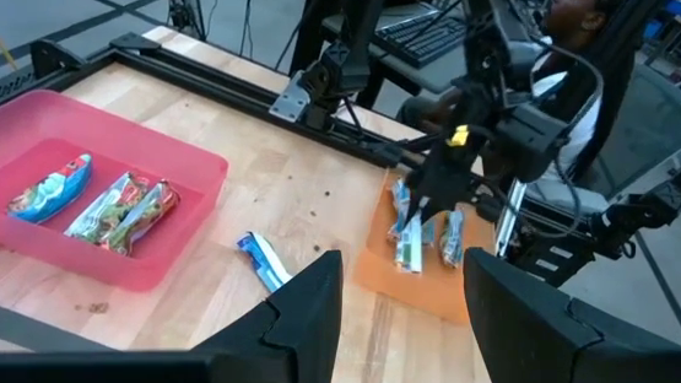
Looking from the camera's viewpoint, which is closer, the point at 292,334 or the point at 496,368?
the point at 292,334

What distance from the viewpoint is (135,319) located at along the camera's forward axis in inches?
16.23

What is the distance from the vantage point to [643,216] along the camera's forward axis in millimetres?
678

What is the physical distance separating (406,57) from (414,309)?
2.109ft

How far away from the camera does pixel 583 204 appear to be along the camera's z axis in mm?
1090

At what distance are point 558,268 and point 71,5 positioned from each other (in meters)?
2.910

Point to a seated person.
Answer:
[582, 41]

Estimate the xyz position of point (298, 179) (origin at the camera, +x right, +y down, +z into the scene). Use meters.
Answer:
(-0.065, -0.019, 0.640)

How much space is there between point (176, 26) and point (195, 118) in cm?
167.5

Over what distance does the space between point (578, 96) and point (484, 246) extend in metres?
0.267

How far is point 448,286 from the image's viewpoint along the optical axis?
568mm

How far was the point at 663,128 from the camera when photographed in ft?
3.905

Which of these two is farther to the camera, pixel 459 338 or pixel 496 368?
pixel 459 338

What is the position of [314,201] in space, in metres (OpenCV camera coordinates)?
(-0.038, 0.016, 0.613)

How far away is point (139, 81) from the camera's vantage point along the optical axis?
692 millimetres

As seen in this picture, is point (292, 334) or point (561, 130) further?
point (561, 130)

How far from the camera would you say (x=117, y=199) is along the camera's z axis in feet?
1.595

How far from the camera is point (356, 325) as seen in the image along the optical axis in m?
0.480
